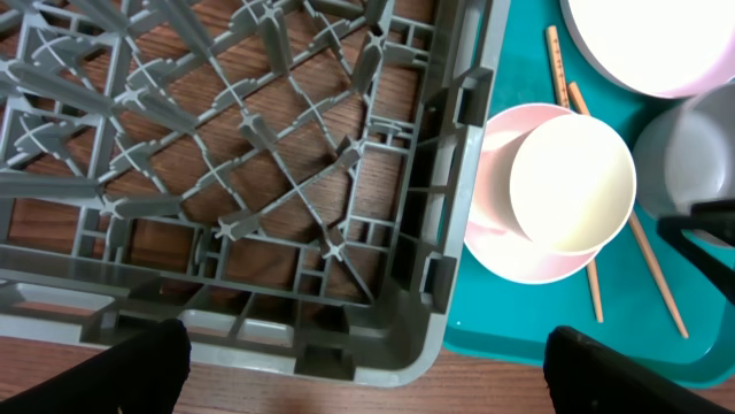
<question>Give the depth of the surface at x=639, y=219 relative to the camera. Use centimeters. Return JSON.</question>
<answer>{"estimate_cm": 30.9}</answer>
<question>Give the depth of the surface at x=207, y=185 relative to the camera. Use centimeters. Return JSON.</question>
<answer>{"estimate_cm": 25.8}</answer>
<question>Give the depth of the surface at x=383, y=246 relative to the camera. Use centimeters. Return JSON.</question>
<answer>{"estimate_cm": 27.2}</answer>
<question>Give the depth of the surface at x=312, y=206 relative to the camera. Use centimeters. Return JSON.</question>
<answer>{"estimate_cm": 24.9}</answer>
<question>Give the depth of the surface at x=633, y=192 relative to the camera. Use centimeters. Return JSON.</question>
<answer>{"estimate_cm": 20.7}</answer>
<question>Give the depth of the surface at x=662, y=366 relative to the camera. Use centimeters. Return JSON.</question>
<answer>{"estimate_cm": 31.9}</answer>
